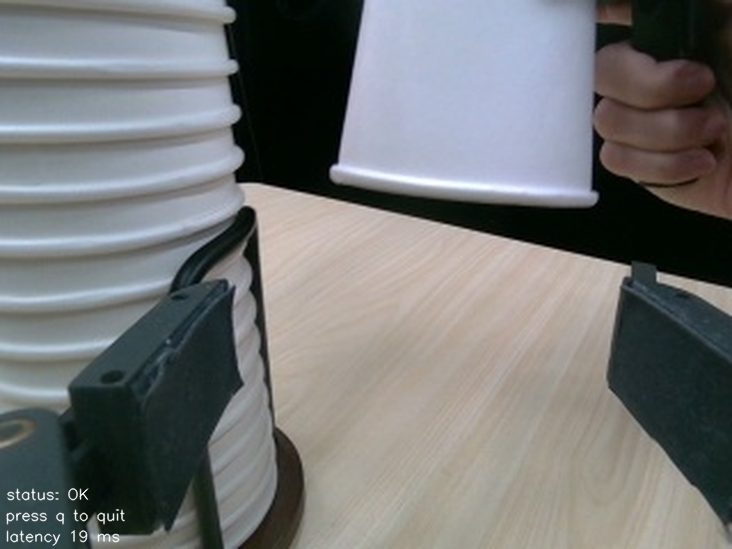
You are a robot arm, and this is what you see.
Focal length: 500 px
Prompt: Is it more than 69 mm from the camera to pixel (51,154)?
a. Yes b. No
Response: a

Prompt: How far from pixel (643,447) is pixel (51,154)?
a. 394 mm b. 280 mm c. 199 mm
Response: b

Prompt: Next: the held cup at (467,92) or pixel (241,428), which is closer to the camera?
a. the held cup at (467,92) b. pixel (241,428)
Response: a

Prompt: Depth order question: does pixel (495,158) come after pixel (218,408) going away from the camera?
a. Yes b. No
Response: a

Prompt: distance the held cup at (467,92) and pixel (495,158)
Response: 19 mm

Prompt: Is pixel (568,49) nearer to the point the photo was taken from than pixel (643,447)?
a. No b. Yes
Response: b

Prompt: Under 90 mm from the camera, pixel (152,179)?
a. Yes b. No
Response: b

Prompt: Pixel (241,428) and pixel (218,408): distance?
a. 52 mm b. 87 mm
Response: b

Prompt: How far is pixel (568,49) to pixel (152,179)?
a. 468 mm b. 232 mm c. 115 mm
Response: c

